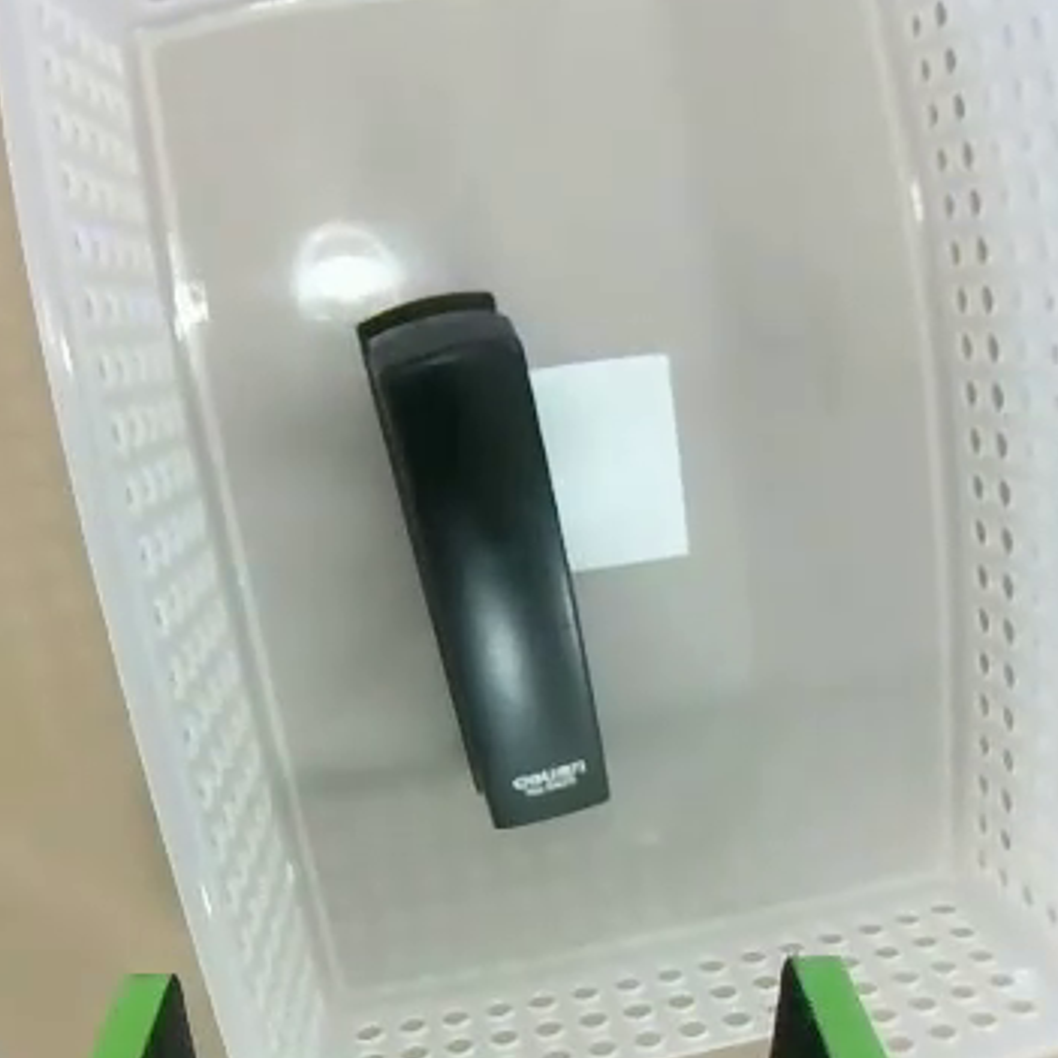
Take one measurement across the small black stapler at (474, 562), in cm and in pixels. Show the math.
Physical span ~ 2.9 cm
Opposite edges: (421, 576), (561, 540)
Span in pixels = sqrt((561 - 421)**2 + (576 - 540)**2) = 145 px
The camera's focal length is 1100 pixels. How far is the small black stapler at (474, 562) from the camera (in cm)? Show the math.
Distance from the camera = focal length * physical span / span in pixels = 1100 * 2.9 / 145 = 22.0 cm
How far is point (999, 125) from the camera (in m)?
0.208
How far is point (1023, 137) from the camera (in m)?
0.202
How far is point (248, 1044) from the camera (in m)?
0.222
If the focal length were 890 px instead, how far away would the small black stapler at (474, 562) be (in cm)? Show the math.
Distance from the camera = focal length * physical span / span in pixels = 890 * 2.9 / 145 = 17.8 cm
